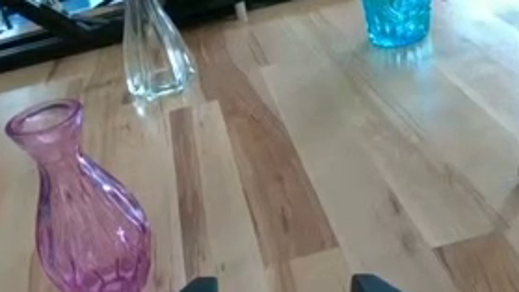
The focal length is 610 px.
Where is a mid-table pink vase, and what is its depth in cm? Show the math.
Location: (84, 207)
Edge pixels: (37, 218), (131, 193)
Span in the image = sqrt((131 - 37)**2 + (218 - 193)**2) = 97 px
True span ~ 4.9 cm
Depth = focal length * true span / span in the image = 610 * 4.9 / 97 = 30.8 cm
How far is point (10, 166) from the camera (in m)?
0.51
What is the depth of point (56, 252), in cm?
30.6
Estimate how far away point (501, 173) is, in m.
0.36
